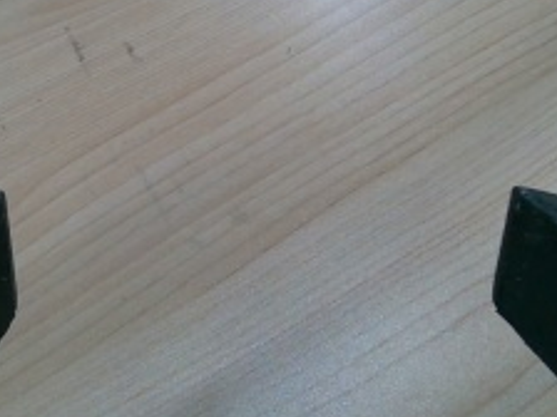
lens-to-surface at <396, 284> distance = 163 mm
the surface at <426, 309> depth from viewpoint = 158 mm
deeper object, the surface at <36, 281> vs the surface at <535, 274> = the surface at <36, 281>
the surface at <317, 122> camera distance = 196 mm
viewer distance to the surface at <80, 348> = 161 mm
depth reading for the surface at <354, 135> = 191 mm
